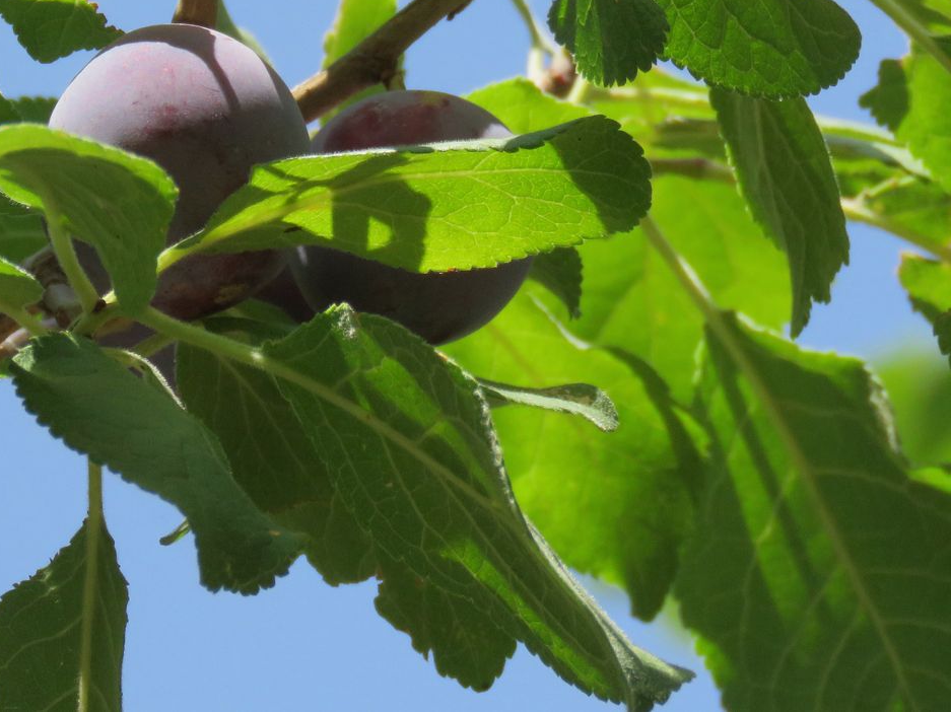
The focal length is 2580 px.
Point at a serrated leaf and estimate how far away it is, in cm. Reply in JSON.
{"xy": [443, 198], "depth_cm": 35.7}
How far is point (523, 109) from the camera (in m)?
0.475
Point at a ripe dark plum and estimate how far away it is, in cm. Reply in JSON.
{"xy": [190, 139], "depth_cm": 36.5}
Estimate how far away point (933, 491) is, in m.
0.486
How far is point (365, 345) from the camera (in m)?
0.353
